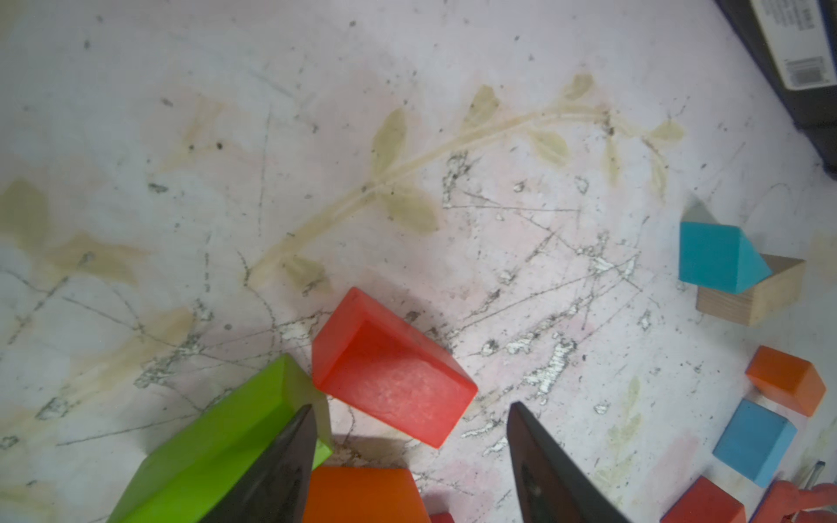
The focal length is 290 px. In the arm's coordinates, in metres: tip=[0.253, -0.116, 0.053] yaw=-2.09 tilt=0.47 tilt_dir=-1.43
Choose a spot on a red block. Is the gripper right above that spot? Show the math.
Red block: at (389, 381)
Going straight down, the gripper lands at: (399, 394)
Offset right in the picture ≈ -0.003 m
Offset up in the picture ≈ 0.006 m
Picture right, in the arm's axes = (cos(yaw), sin(yaw)) = (cos(-2.09), sin(-2.09)) = (-0.496, -0.868)
Picture up, in the arm's axes = (-sin(yaw), cos(yaw)) = (0.868, -0.496)
Move = offset right × picture right + offset up × picture up = -0.003 × (-0.496, -0.868) + 0.006 × (0.868, -0.496) = (0.007, 0.000) m
Goal = tip + move = (0.253, -0.116) + (0.007, 0.000) = (0.260, -0.116) m
Length of the move = √(0.007² + 0.000²) = 0.007 m
Lined up (within 0.02 m)? 0.007 < 0.02, so yes
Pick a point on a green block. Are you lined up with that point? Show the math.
Green block: at (218, 449)
Going straight down, the gripper lands at: (399, 394)
Offset right in the picture ≈ -0.058 m
Offset up in the picture ≈ -0.003 m
Picture right, in the arm's axes = (cos(yaw), sin(yaw)) = (cos(-2.09), sin(-2.09)) = (-0.496, -0.868)
Picture up, in the arm's axes = (-sin(yaw), cos(yaw)) = (0.868, -0.496)
Move = offset right × picture right + offset up × picture up = -0.058 × (-0.496, -0.868) + (-0.003) × (0.868, -0.496) = (0.026, 0.052) m
Goal = tip + move = (0.253, -0.116) + (0.026, 0.052) = (0.279, -0.064) m
Length of the move = √(0.026² + 0.052²) = 0.058 m
Lined up (within 0.02 m)? 0.058 ≥ 0.02, so no
